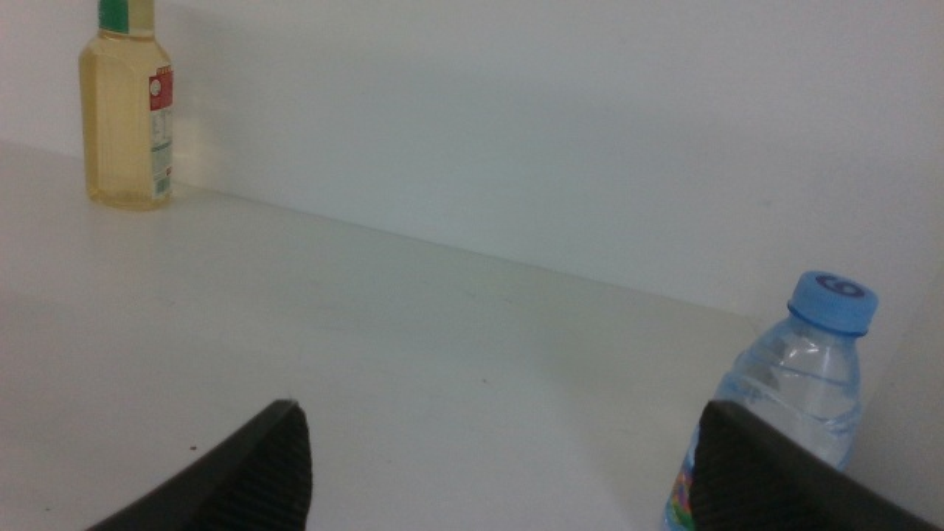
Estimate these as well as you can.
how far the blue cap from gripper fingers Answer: 0.191 metres
